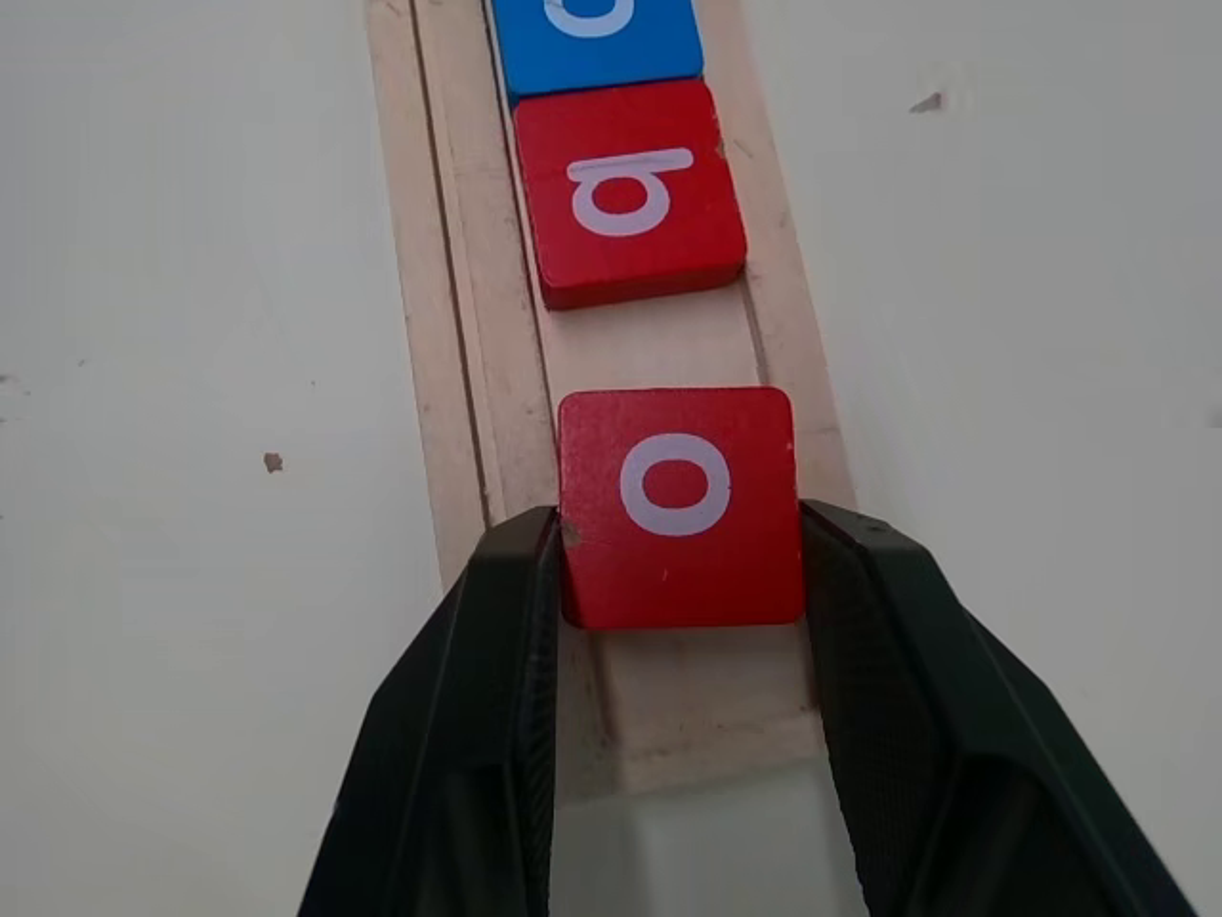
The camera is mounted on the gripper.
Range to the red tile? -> approximately 3.7 inches
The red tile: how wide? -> approximately 1.1 inches
